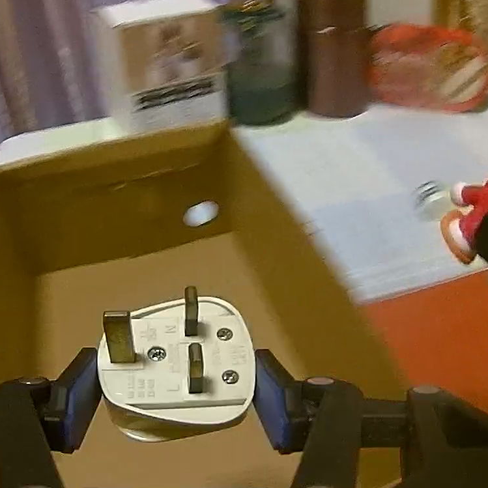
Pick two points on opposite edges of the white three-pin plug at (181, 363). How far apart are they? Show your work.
Actual span ≈ 4.7 cm
Edges: (99, 383), (253, 346)
Apparent span = √((253 − 99)² + (383 − 346)²) = 158 px
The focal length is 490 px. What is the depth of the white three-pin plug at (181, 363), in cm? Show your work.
Depth = focal length × actual span / apparent span = 490 × 4.7 / 158 = 14.6 cm
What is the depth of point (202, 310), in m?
0.152
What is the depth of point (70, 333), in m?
0.415
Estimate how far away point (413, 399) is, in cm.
9.0
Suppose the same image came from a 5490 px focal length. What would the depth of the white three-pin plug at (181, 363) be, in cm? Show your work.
Depth = focal length × actual span / apparent span = 5490 × 4.7 / 158 = 163.3 cm
